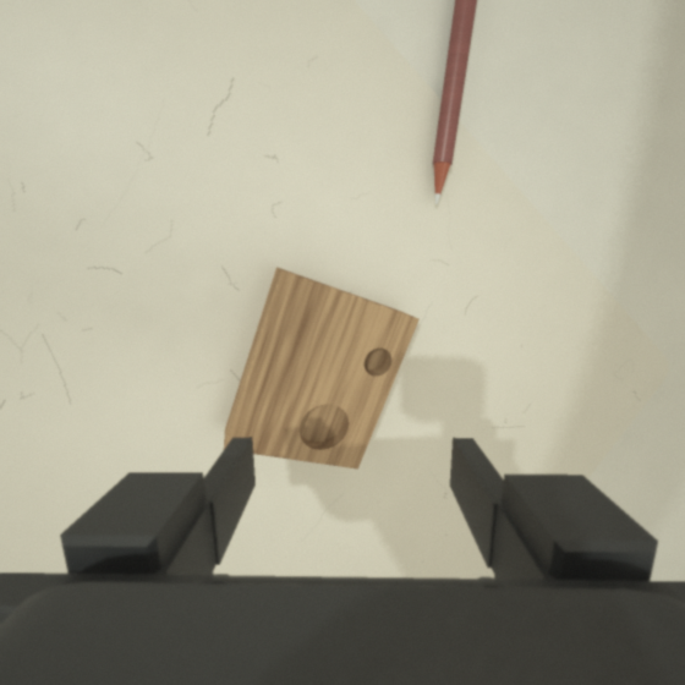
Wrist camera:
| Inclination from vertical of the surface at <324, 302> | 90° |
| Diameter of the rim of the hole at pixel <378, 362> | 1.4 centimeters |
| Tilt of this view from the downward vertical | 24° |
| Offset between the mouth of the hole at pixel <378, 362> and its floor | 0.9 centimeters |
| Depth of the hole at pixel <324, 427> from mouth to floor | 0.7 centimeters |
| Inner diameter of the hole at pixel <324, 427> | 2.4 centimeters |
